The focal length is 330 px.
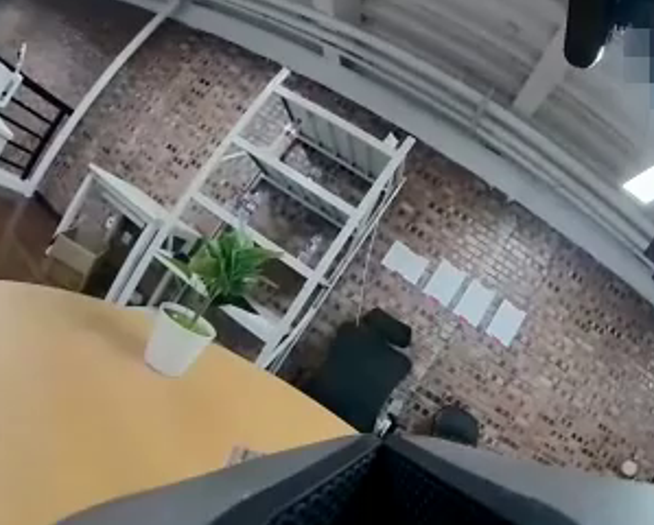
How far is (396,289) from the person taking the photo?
289.6cm

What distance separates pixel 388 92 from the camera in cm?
317.0

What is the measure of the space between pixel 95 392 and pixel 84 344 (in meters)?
0.13

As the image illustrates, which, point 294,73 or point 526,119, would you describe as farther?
point 294,73

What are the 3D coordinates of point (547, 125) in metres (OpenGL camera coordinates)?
(2.084, 1.359, -2.625)

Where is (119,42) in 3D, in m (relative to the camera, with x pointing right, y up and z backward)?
(-2.952, 3.011, -3.842)

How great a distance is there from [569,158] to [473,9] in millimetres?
1467

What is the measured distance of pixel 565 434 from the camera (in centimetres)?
248.2

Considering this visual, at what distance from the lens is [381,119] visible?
3164mm

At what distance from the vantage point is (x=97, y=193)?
341.2 cm

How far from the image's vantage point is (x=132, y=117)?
357.9 centimetres

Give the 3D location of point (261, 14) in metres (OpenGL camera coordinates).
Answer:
(-0.771, 2.638, -3.094)

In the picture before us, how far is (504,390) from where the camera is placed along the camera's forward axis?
8.685 feet

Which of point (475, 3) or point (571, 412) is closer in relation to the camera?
point (475, 3)

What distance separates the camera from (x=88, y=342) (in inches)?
22.11

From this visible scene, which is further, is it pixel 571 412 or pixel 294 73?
pixel 294 73

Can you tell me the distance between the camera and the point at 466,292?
2820mm

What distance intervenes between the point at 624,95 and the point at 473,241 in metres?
1.80

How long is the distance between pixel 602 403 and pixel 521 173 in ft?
8.25

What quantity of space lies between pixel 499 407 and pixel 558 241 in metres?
1.73

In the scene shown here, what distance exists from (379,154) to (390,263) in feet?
3.28
